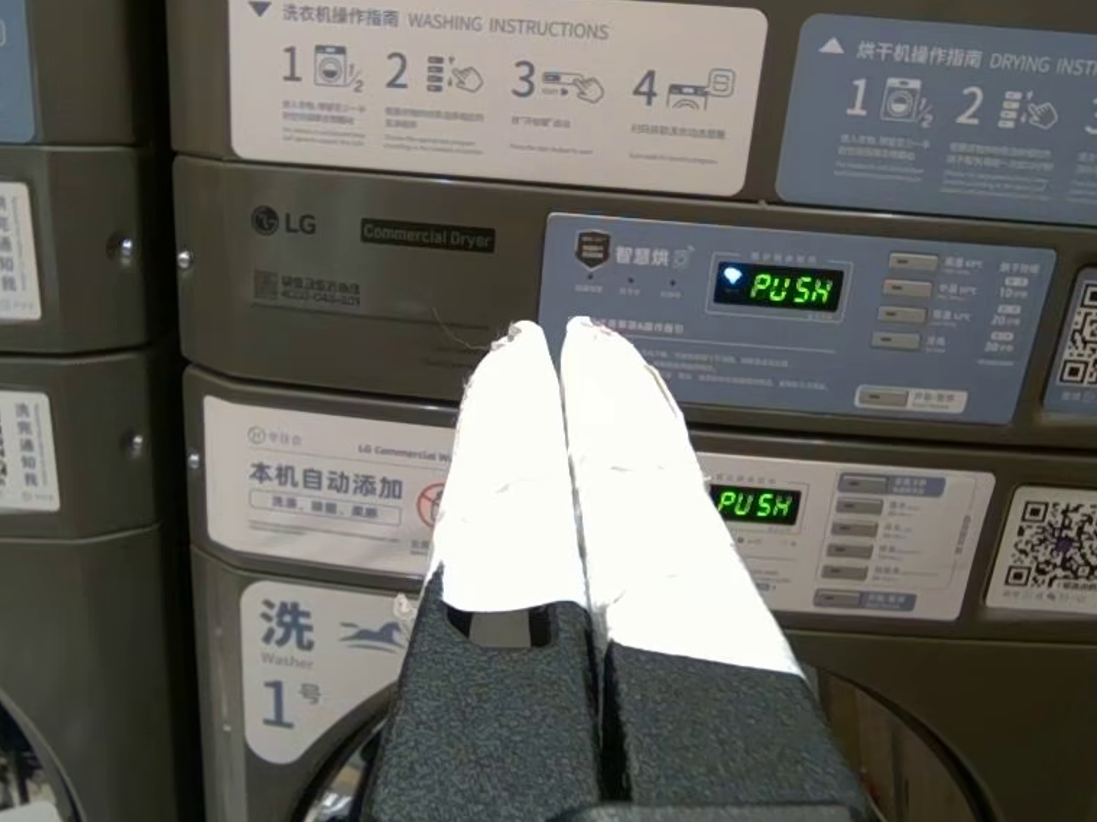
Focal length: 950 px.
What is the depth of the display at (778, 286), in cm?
52.9
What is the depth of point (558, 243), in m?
0.527
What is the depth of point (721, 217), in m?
0.514
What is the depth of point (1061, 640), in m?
0.616
